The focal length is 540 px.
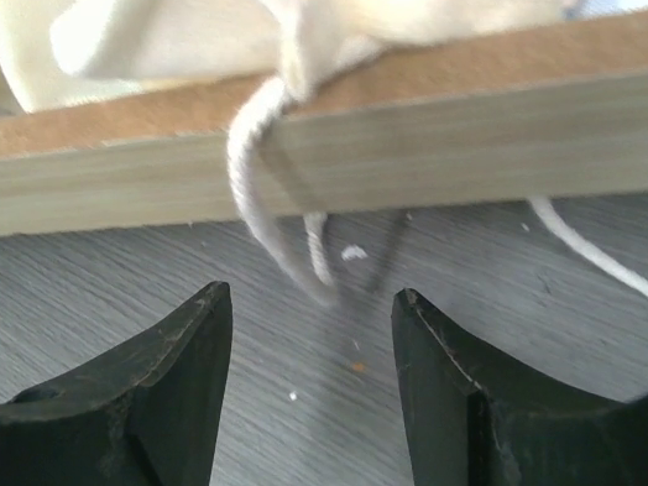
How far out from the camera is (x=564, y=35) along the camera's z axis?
3.54 inches

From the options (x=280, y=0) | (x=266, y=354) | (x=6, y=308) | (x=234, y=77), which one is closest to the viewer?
(x=280, y=0)

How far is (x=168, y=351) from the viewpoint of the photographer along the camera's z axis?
9.6cm

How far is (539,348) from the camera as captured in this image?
191 mm

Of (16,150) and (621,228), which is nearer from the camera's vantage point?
(16,150)

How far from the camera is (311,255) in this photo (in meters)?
0.230

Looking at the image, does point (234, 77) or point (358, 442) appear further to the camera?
point (358, 442)

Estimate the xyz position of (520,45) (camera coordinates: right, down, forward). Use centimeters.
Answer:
(3.4, -3.4, 9.2)

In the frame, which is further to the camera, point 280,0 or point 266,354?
point 266,354

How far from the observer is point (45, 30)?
0.135 m

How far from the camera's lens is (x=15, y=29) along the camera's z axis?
132 mm

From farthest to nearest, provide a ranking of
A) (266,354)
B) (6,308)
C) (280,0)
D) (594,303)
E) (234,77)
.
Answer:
(6,308)
(266,354)
(594,303)
(234,77)
(280,0)

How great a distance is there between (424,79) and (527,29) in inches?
0.76

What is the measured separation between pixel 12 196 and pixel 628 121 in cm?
15.4

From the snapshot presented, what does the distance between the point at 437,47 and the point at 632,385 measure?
0.471 ft

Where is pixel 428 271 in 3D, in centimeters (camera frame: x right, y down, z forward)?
(4.1, 1.1, 21.1)

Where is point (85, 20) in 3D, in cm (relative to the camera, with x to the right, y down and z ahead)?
(-4.3, -4.1, 9.6)

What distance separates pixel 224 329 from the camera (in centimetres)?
13.7

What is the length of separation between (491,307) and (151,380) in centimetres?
14.7

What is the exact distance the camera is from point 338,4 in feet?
0.299

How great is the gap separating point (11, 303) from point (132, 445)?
0.251m

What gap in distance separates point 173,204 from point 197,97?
4.3 cm

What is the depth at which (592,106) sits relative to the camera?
9.4 centimetres
